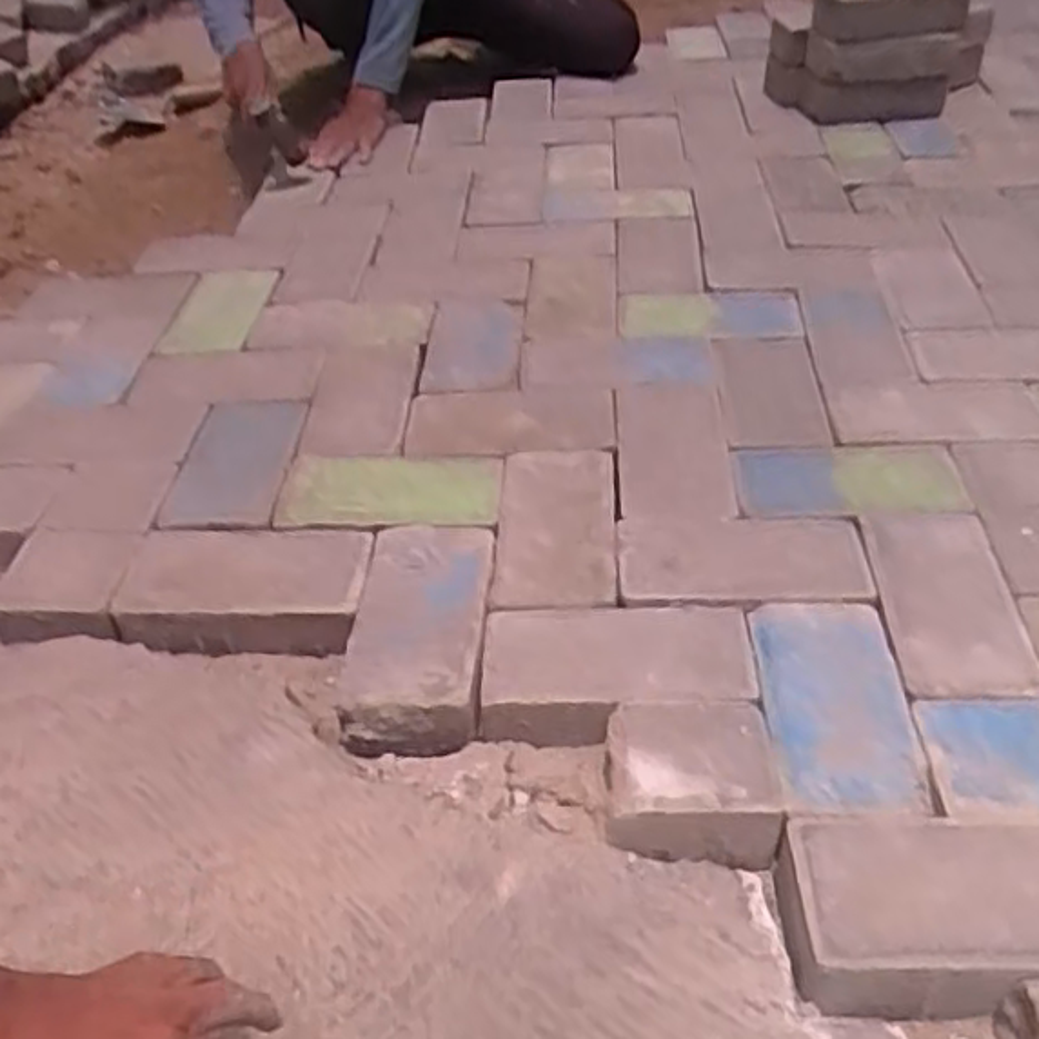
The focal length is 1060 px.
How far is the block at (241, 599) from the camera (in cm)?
92.2
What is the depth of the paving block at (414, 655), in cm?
87.3
